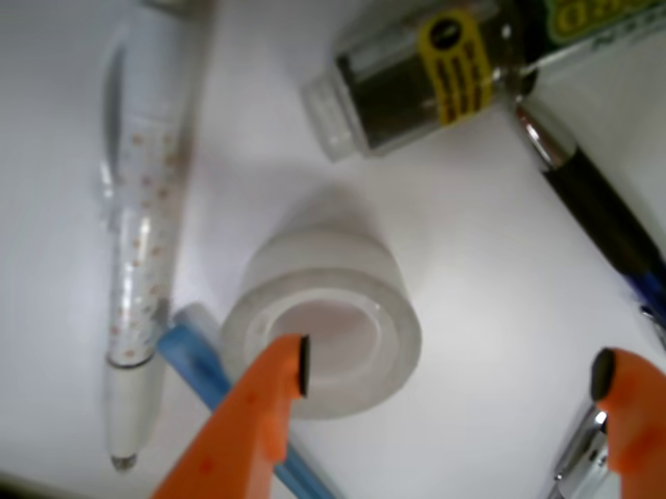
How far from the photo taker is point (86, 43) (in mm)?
63

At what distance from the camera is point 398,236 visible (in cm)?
8.6

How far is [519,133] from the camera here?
2.96 inches

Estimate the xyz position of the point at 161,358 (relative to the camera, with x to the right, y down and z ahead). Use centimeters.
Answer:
(-4.9, 2.7, 9.5)

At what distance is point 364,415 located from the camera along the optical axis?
0.12m

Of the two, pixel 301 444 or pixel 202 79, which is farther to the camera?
pixel 301 444

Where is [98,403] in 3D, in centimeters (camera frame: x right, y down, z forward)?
(-7.4, 4.4, 10.6)

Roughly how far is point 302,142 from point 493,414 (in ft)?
0.36

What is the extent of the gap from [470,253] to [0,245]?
0.363ft

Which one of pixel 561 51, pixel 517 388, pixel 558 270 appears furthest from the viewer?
pixel 517 388

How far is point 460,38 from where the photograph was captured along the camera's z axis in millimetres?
50

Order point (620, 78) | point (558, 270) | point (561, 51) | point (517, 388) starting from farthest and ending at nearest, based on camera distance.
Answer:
point (517, 388), point (558, 270), point (620, 78), point (561, 51)

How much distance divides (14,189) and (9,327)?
4.0cm

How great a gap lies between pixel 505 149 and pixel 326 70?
0.04m

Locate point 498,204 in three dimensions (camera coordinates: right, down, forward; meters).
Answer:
(0.036, -0.012, 0.084)

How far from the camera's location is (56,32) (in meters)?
0.06

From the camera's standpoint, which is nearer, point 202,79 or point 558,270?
point 202,79

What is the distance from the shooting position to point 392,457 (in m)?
0.13

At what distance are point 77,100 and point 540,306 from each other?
119 millimetres

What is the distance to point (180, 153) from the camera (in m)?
0.07

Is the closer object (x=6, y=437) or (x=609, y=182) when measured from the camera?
(x=609, y=182)

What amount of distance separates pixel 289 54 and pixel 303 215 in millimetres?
32

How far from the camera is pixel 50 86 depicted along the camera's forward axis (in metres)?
0.07
